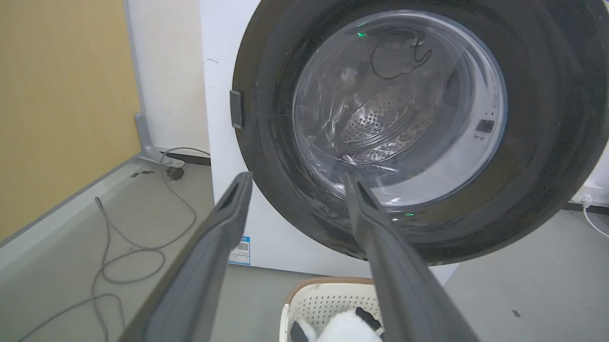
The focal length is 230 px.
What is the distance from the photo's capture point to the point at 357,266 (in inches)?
23.81

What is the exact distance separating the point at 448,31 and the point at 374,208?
1.246ft

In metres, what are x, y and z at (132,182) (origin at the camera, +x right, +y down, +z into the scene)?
(-0.718, 0.067, 0.976)

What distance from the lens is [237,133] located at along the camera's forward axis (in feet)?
1.356

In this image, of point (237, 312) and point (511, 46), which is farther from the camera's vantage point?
point (237, 312)

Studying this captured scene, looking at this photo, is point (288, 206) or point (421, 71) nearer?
point (421, 71)

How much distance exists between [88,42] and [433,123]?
1.017 meters

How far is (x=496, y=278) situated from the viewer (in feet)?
2.325

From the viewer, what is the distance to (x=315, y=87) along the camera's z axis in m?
0.418

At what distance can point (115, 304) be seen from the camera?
545 mm

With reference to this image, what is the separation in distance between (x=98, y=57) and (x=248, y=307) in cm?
92.2

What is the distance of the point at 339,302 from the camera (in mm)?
511

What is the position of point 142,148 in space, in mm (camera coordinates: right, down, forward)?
(-710, -78, 1024)

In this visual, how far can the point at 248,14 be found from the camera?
0.345m

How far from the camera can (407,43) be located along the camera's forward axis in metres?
0.363

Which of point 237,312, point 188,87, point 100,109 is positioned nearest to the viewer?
point 237,312

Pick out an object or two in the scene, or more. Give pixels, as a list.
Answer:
- door [547, 142]

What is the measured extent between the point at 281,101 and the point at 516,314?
84.8cm
